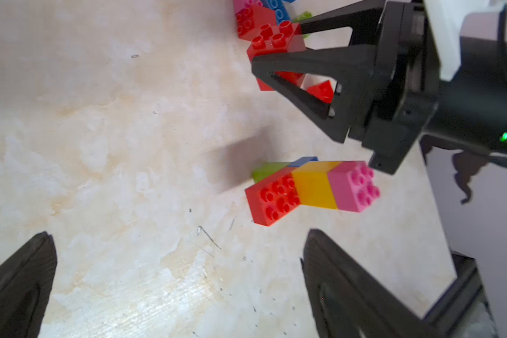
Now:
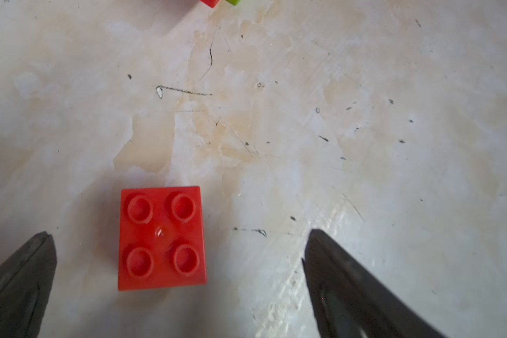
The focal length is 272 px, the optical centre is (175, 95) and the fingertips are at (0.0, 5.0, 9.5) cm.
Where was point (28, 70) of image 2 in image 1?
[146, 172]
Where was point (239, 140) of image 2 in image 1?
[219, 285]
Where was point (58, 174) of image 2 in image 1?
[133, 249]
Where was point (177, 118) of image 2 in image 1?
[199, 252]
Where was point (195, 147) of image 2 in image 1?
[198, 276]
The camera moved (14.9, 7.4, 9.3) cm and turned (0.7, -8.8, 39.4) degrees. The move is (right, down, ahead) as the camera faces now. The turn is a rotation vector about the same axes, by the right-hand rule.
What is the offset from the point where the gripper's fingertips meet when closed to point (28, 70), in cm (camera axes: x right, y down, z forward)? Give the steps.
Match in image 1: (146, 172)
Lens distortion: small
With the camera's turn undone = (146, 172) rotated by (-0.7, 8.8, -39.4) degrees = (242, 163)
Parallax in x = 242 − 28 = 214 px
Pixels from centre = 242 − 175 = 67 px
Depth = (focal length × move right − pixels from centre × move ahead) / parallax = (272 × 14.9 − 67 × 9.3) / 214 = (4052.8 − 623.1) / 214 = 3429.7 / 214 = 16.0 cm
Right of the camera = (x − centre x) × depth / focal length = (28 − 175) × 16.0 / 272 = -8.6 cm
Down from the camera = (y − centre y) × depth / focal length = (70 − 95) × 16.0 / 272 = -1.5 cm
From the fingertips = (right, down, depth) − fingertips = (-8.6, -1.5, 16.0) − (0.0, 5.0, 9.5) = (-8.6, -6.5, 6.5) cm
Between the fingers? no
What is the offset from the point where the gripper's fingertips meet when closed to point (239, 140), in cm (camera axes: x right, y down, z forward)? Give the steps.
Match in image 1: (219, 285)
Lens distortion: small, but non-square pixels can throw off triangulation
Depth ≈ 16.0 cm
Right of the camera ≈ 3.8 cm
Down from the camera ≈ 2.5 cm
From the fingertips = (right, down, depth) − fingertips = (3.8, 2.5, 16.0) − (0.0, 5.0, 9.5) = (3.8, -2.5, 6.5) cm
Between the fingers? no
